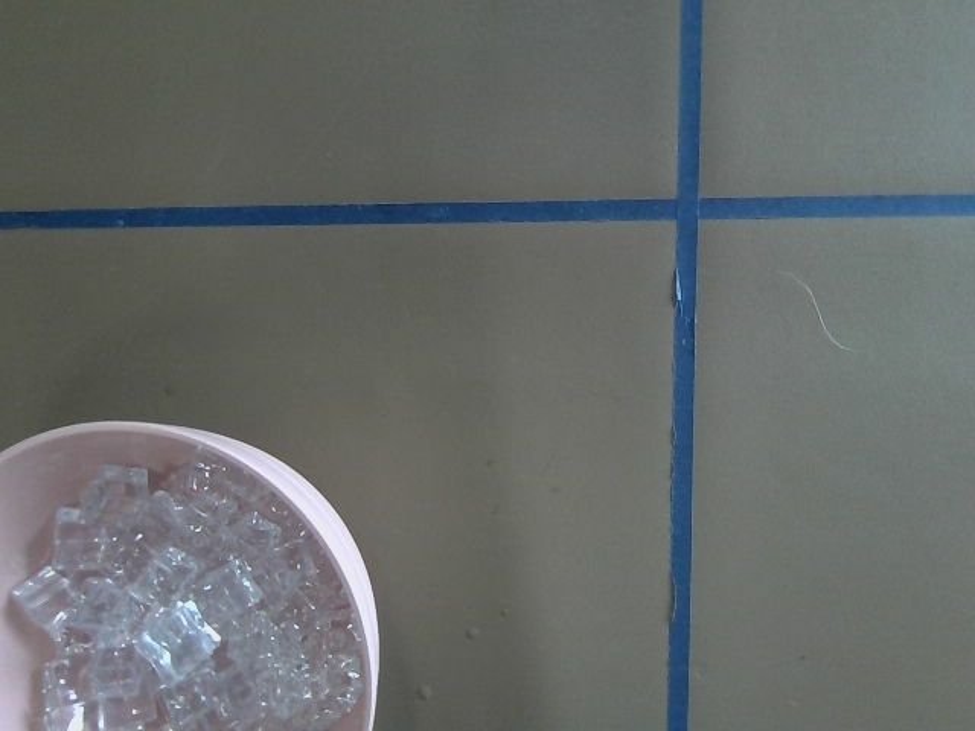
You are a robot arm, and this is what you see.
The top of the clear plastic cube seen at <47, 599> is 5.0 cm above the work surface.
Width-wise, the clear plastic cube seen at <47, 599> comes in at 2.6 cm.
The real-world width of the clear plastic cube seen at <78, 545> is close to 2.6 cm.
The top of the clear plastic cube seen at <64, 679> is 5.0 cm above the work surface.
